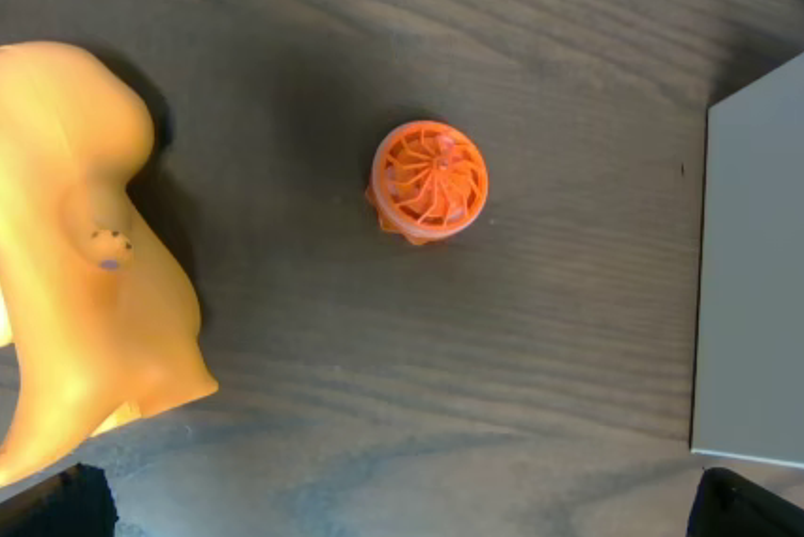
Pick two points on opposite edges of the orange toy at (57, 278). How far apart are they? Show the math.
Real size ≈ 13.0 cm
Endpoints: (2, 47), (95, 434)
Size in pixels = √((95 - 2)² + (434 - 47)²) = 398 px
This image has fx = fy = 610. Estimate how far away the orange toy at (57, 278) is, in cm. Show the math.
Distance = focal length × real size / size in pixels = 610 × 13.0 / 398 = 19.9 cm
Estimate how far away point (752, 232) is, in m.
0.285
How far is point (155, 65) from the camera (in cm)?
26.6
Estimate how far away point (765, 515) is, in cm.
7.7
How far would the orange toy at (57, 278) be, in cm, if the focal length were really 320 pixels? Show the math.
Distance = focal length × real size / size in pixels = 320 × 13.0 / 398 = 10.5 cm
